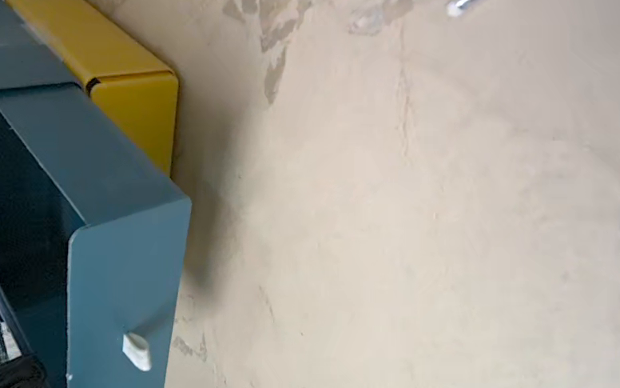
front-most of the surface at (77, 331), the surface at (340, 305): the surface at (77, 331)
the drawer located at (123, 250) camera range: 26.5 centimetres
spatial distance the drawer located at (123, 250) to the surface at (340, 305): 12.9 centimetres
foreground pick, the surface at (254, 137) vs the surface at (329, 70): the surface at (329, 70)
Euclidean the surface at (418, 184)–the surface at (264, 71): 11.9 centimetres
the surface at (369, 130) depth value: 28.1 centimetres
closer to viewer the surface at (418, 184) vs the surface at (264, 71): the surface at (418, 184)
